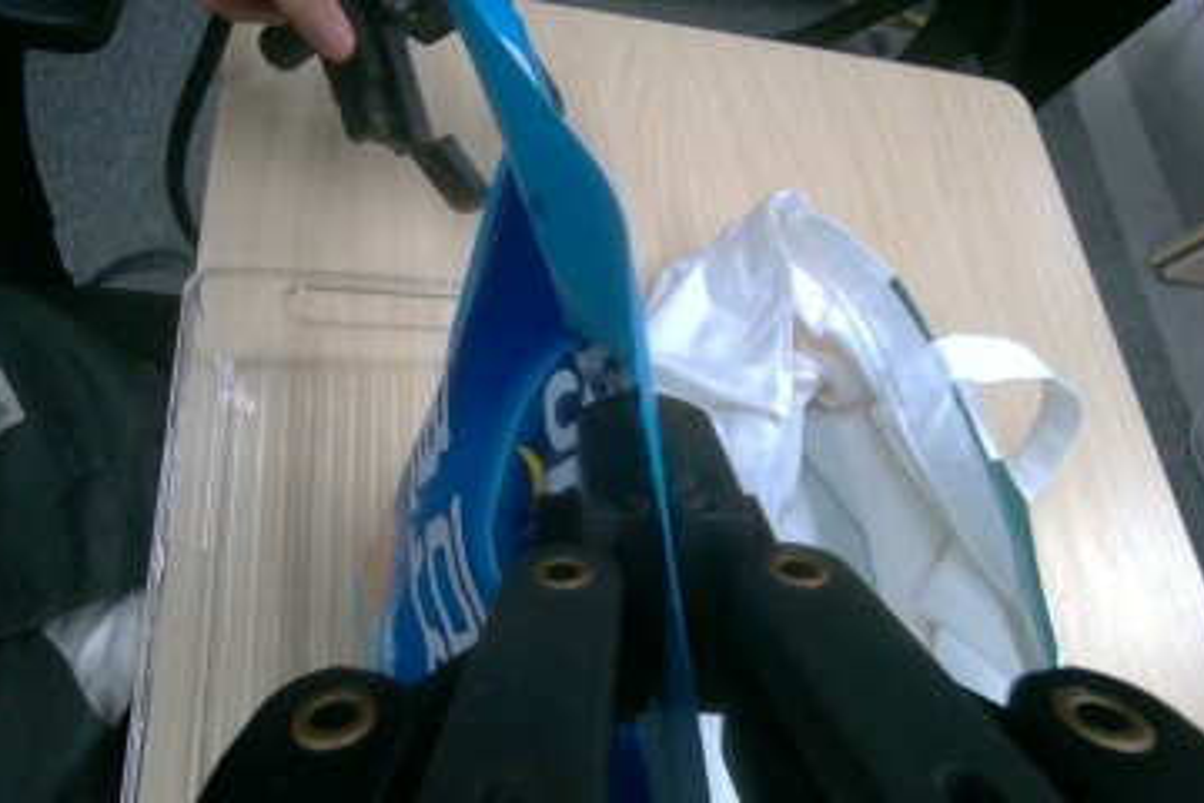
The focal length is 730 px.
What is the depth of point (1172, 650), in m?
0.425
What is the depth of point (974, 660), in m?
0.335
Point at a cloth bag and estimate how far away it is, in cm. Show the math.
Position in the image: (784, 272)
Edges: (679, 265), (1033, 547)
Apparent size = √((1033 − 679)² + (547 − 265)²) = 453 px
Real size ≈ 21.6 cm
Depth = focal length × real size / apparent size = 730 × 21.6 / 453 = 34.8 cm
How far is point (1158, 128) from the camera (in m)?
1.505
